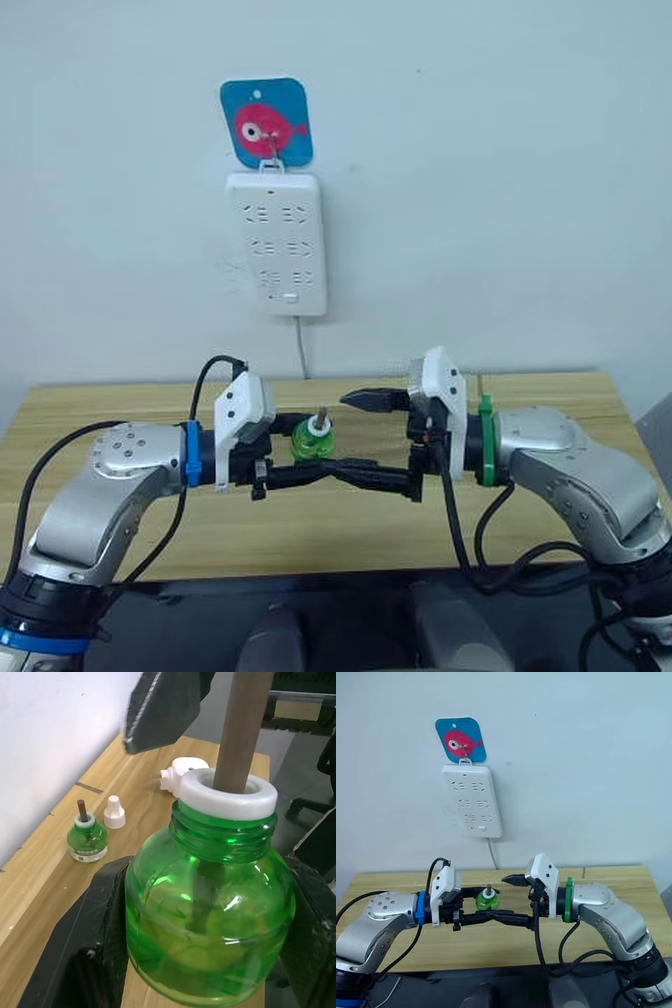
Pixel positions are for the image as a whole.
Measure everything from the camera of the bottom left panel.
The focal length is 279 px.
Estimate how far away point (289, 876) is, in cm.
7.3
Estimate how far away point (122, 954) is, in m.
0.07
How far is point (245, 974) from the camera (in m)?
0.07
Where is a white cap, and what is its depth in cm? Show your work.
Pixel: (115, 813)
Edge pixels: (104, 811), (124, 811)
Size in the image = 124 − 104 = 20 px
Actual size ≈ 2.8 cm
Depth = focal length × actual size ÷ size in the image = 279 × 2.8 ÷ 20 = 39.1 cm
